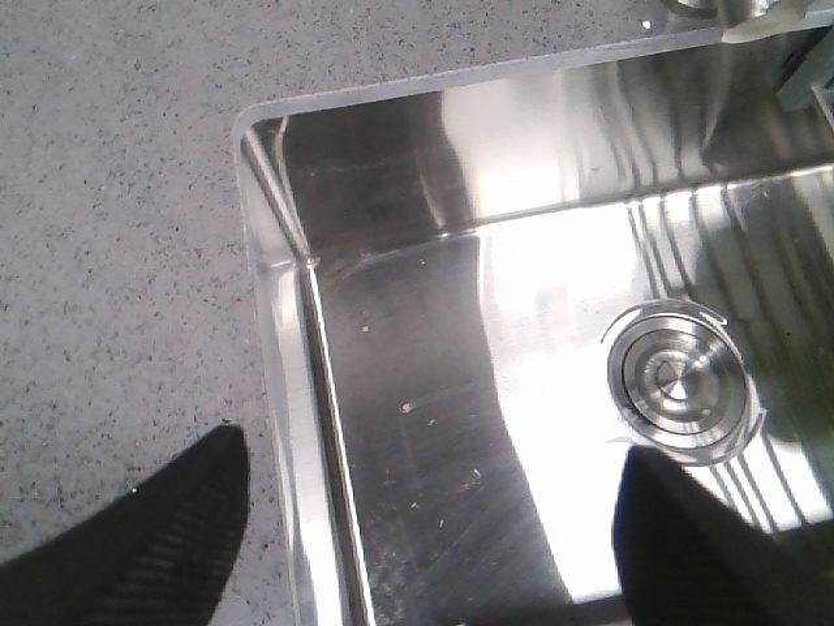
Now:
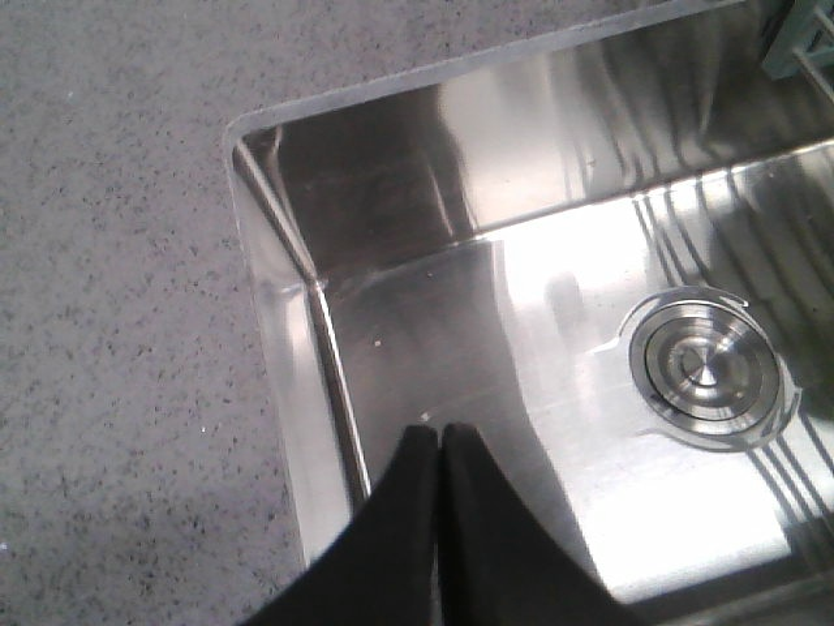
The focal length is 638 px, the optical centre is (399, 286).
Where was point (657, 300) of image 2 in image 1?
[640, 310]
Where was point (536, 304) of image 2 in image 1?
[523, 303]
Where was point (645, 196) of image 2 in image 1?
[640, 203]
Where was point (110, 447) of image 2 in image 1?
[104, 446]
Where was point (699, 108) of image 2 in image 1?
[705, 128]
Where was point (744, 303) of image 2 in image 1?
[723, 321]
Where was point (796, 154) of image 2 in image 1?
[792, 176]
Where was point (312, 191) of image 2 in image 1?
[315, 178]
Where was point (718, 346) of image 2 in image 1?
[694, 362]
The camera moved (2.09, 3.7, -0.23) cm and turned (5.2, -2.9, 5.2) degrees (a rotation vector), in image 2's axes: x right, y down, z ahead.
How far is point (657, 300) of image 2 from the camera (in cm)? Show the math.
Match in image 1: (640, 310)
Lens distortion: small
With the camera's turn undone = (640, 310) rotated by (-5.2, 2.9, -5.2) degrees = (683, 345)
Disparity in y = 345 - 300 = 45 px
Pixels from centre = 345 - 286 = 59 px
Depth = (focal length * move down - pixels from centre * move ahead) / disparity = (638 * 3.7 - 59 * (-0.23)) / 45 = (2360.6 - (-13.57)) / 45 = 2374.17 / 45 = 52.8 cm
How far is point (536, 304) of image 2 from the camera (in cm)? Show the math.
Match in image 1: (523, 303)
Lens distortion: small
With the camera's turn undone = (523, 303) rotated by (-5.2, 2.9, -5.2) degrees = (561, 349)
Disparity in y = 349 - 304 = 45 px
Pixels from centre = 349 - 286 = 63 px
Depth = (focal length * move down - pixels from centre * move ahead) / disparity = (638 * 3.7 - 63 * (-0.23)) / 45 = (2360.6 - (-14.49)) / 45 = 2375.09 / 45 = 52.8 cm
